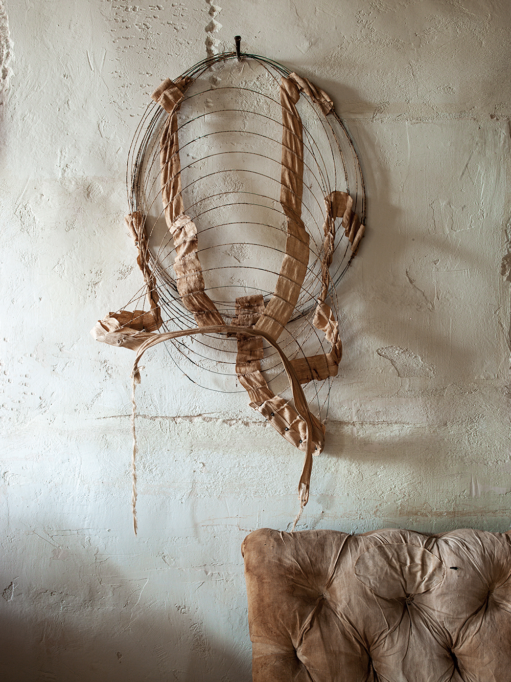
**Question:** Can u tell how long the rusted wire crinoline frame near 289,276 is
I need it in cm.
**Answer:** 106.0

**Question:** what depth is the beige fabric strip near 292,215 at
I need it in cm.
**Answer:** 110.8

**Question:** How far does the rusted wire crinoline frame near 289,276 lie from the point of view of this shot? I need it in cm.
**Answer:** 110.4

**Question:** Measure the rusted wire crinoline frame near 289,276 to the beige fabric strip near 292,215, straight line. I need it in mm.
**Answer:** 131

